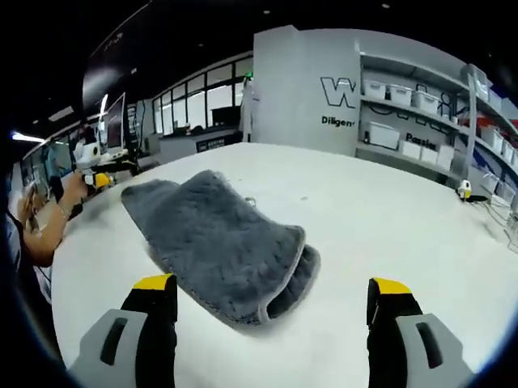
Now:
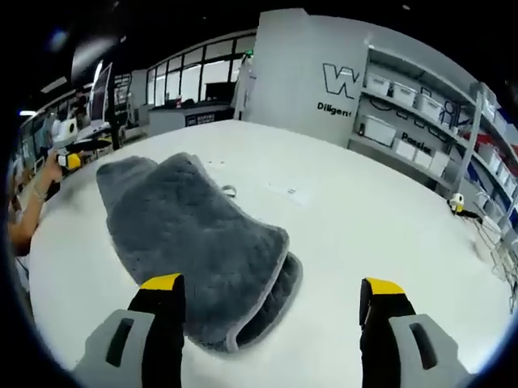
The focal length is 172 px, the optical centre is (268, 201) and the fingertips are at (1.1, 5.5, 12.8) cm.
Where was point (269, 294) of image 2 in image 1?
[292, 276]
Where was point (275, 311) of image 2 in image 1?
[299, 290]
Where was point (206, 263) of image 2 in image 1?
[235, 257]
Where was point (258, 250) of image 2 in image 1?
[280, 245]
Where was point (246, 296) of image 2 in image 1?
[272, 278]
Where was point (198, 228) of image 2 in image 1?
[226, 230]
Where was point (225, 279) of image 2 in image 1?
[253, 268]
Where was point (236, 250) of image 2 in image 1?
[261, 245]
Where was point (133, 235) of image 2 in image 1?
[169, 240]
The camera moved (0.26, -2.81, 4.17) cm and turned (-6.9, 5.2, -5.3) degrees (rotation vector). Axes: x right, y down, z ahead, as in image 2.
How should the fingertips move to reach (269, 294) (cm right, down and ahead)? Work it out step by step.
In image 1: (292, 276)
Lens distortion: too large to triangulate
Depth ≈ 16.5 cm
Right of the camera ≈ 0.1 cm
Down from the camera ≈ 10.0 cm
From the fingertips = (right, down, depth) - fingertips = (0.1, 10.0, 16.5) - (1.1, 5.5, 12.8) = (-1.0, 4.5, 3.7) cm
Is that point where the fingertips would close? no
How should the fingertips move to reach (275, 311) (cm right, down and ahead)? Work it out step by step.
In image 1: (299, 290)
Lens distortion: too large to triangulate
Depth ≈ 15.0 cm
Right of the camera ≈ 0.7 cm
Down from the camera ≈ 11.3 cm
From the fingertips = (right, down, depth) - fingertips = (0.7, 11.3, 15.0) - (1.1, 5.5, 12.8) = (-0.4, 5.8, 2.2) cm
Is that point where the fingertips would close? no
